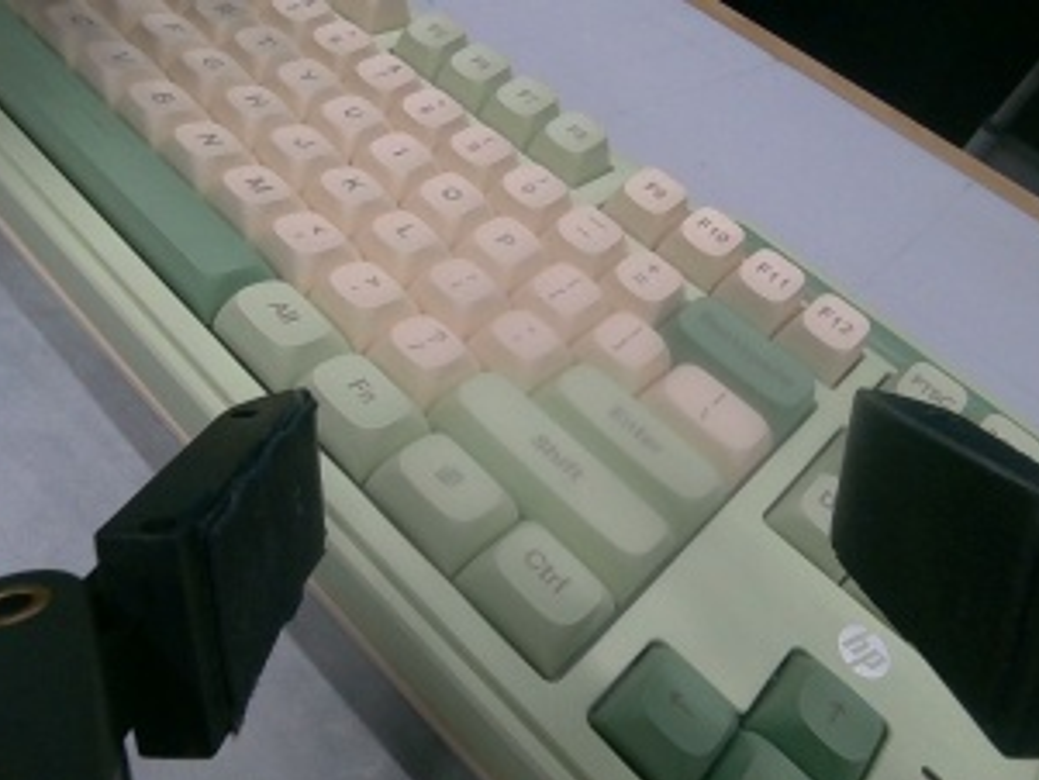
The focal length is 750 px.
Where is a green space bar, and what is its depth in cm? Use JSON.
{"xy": [195, 250], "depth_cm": 15.0}
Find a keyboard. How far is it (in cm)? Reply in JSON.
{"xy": [315, 201], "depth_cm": 17.3}
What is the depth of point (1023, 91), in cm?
133.9
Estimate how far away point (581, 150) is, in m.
0.201
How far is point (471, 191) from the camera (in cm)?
18.3
